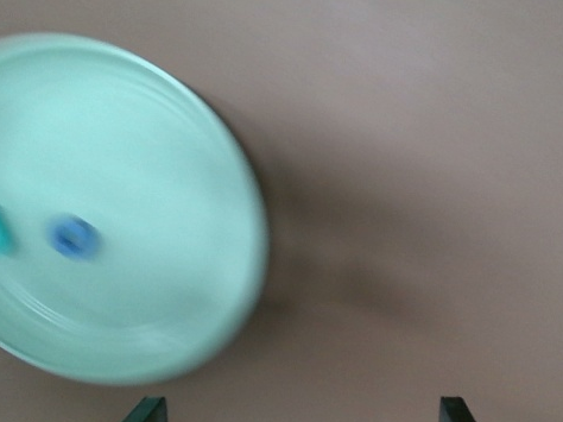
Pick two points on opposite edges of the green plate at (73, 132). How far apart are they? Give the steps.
Physical span ≈ 19.8 cm
Edge pixels: (109, 44), (109, 383)
Apparent span = 383 - 44 = 339 px
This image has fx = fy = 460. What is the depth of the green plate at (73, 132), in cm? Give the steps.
Distance = focal length · physical span / apparent span = 460 · 19.8 / 339 = 26.9 cm
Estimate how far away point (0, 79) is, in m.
0.240
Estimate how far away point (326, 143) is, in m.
0.264
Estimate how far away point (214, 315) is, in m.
0.284
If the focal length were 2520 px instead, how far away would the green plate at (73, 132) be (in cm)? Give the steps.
Distance = focal length · physical span / apparent span = 2520 · 19.8 / 339 = 147.2 cm
